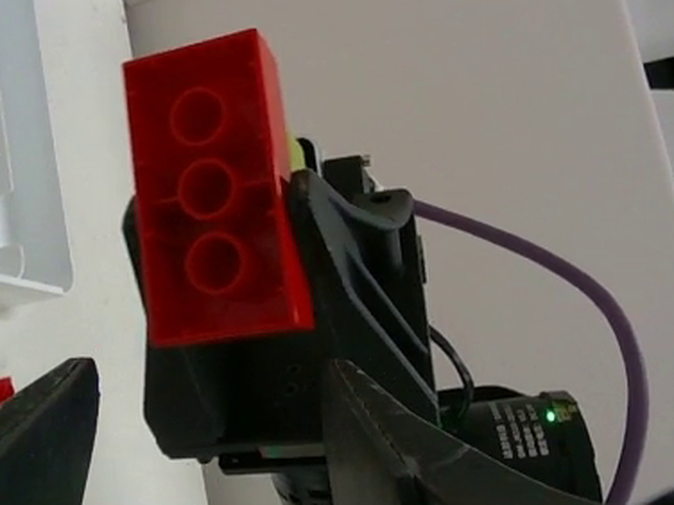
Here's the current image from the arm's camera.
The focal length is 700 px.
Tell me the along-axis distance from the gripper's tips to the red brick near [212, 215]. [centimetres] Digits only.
2.3
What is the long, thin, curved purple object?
A purple cable
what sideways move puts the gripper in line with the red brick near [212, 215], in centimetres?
left by 0.1
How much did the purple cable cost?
The photo doesn't show what the cable cost, so I can't tell.
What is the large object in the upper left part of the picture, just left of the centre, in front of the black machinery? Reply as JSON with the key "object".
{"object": "red toy brick"}
